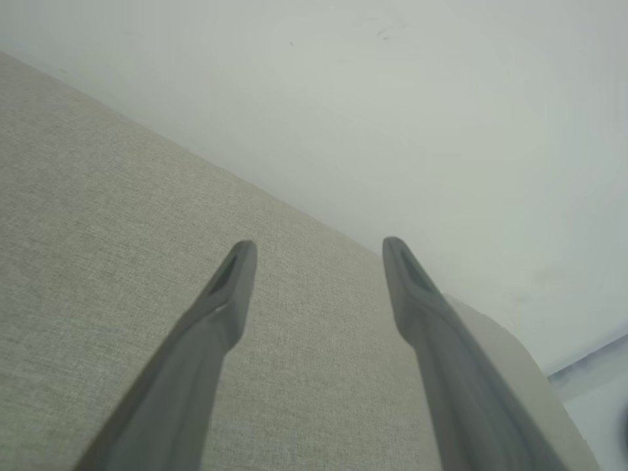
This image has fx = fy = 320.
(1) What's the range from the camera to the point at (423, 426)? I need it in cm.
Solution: The depth is 29.3 cm.
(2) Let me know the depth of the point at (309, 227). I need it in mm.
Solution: Somewhere near 436 mm.
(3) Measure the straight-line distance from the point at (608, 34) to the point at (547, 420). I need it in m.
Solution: roughly 0.633 m
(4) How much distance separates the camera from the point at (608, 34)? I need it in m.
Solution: Somewhere near 0.476 m.
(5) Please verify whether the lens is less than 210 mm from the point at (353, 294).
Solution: No.
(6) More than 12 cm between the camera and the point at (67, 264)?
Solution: Yes.
